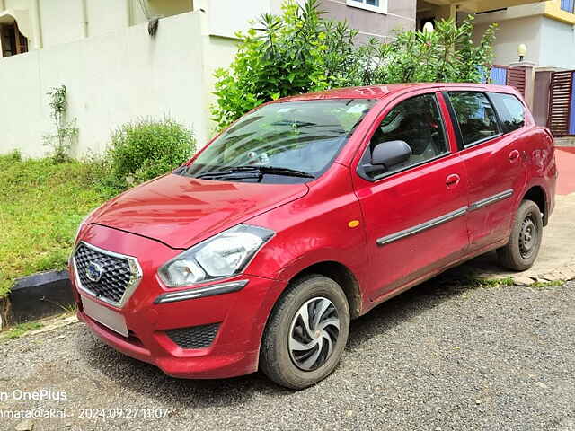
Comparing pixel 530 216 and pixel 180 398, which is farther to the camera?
pixel 530 216

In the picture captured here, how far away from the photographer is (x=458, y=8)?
16344 mm

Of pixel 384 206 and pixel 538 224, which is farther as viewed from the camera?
pixel 538 224

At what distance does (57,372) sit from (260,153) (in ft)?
6.48

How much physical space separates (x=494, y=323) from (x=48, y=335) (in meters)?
3.34

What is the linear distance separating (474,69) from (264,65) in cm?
309

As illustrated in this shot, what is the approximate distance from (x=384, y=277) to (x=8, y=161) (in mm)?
10910

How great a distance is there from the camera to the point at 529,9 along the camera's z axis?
17484 mm

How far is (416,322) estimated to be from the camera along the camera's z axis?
13.2 feet

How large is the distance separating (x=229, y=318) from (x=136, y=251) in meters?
0.62

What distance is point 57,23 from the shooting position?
1312cm

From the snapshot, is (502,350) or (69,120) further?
(69,120)

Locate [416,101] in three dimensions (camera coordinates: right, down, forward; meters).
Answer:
(0.98, -0.86, 4.03)

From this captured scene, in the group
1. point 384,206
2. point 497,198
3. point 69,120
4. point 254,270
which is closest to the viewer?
point 254,270

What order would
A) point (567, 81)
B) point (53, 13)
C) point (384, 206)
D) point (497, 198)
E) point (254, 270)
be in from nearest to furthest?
point (254, 270), point (384, 206), point (497, 198), point (53, 13), point (567, 81)

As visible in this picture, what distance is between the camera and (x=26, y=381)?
3334mm

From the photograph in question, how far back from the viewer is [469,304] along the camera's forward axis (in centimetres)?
434

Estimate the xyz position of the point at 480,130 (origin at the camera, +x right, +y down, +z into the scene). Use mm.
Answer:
(1626, -716, 4492)

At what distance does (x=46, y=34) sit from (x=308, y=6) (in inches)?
379

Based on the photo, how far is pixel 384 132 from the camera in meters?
3.69

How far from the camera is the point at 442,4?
15.9m

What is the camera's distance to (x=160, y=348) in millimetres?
2807

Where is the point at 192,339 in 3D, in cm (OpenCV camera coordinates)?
(-50, 66, 280)
